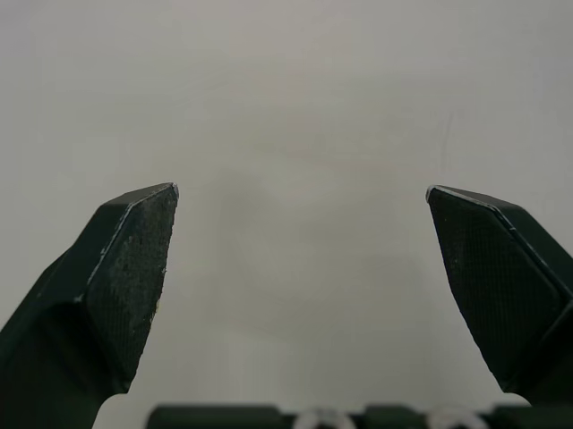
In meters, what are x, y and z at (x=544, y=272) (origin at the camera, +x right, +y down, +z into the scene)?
(0.044, 0.010, 0.058)

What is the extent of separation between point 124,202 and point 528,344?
0.264 feet

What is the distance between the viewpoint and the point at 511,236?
0.213ft

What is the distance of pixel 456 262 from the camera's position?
0.082 meters

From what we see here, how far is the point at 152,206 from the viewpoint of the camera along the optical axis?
0.263ft

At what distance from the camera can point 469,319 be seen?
3.04 inches

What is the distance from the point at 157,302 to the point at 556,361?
0.260 ft

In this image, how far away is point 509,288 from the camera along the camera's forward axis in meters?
0.065

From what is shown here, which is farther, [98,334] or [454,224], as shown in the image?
[454,224]

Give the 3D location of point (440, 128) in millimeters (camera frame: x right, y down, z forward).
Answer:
(63, -35, 143)

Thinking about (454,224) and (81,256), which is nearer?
(81,256)

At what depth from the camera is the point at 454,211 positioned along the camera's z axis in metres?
0.084

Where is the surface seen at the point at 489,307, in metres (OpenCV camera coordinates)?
(0.041, 0.019, 0.070)

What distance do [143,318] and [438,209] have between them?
7.6cm

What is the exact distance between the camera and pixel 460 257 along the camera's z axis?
0.081 meters

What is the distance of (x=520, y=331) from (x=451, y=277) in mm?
23

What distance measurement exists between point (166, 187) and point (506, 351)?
84 mm

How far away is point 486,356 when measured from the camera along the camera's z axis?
0.235ft

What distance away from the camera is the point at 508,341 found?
6.5 cm

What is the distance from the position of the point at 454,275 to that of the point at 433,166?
0.062 metres
